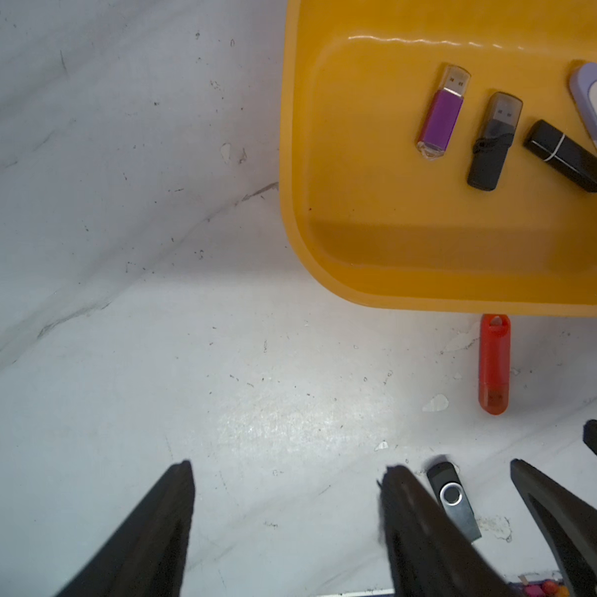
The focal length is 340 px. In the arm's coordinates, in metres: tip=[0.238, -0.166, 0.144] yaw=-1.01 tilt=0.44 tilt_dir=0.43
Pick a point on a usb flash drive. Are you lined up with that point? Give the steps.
Usb flash drive: at (504, 110)
Spot straight below the gripper: (281, 369)
Gap right in the image ≈ 0.137 m
Gap up in the image ≈ 0.151 m
Image right, in the arm's axes = (cos(yaw), sin(yaw)) = (cos(-1.01), sin(-1.01)) = (0.532, -0.847)
Image up, in the arm's axes = (-sin(yaw), cos(yaw)) = (0.847, 0.532)
Move = gap right * image right + gap up * image up = 0.137 * (0.532, -0.847) + 0.151 * (0.847, 0.532) = (0.201, -0.036) m
Target = tip + move = (0.238, -0.166) + (0.201, -0.036) = (0.439, -0.202) m
Distance to move = sqrt(0.201^2 + (-0.036)^2) = 0.204 m
Lined up (within 0.02 m)? 0.204 >= 0.02, so no
